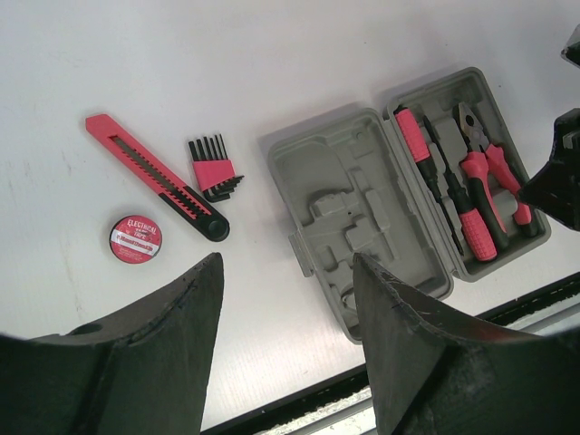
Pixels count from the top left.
- Would you say the snap-off knife at (154, 177) or point (498, 15) is farther from the camera? Answer in a sentence.
- In this photo, of the snap-off knife at (154, 177) and point (498, 15), the more distant one is point (498, 15).
- I'd like to know which is nearer the camera: point (152, 310) or point (328, 66). Answer in a sentence.
- Of the two, point (152, 310) and point (328, 66), the one nearest the camera is point (152, 310).
- Depth difference? point (513, 63) vs. point (81, 394). Answer in a sentence.
- Measured from the camera, point (513, 63) sits behind point (81, 394) by 0.351 m.
- distance from the snap-off knife at (154, 177) to point (81, 394)? Answer in a sentence.
- As the crow flies, the snap-off knife at (154, 177) to point (81, 394) is 0.279 m.
- What's the z-distance of point (427, 14) from the camera? Answer in a sentence.
- From the lens, point (427, 14) is about 0.389 m away.
- For this image, determine the depth of point (468, 131). Answer in a sentence.
- Relative to the camera, point (468, 131) sits at a depth of 0.366 m.
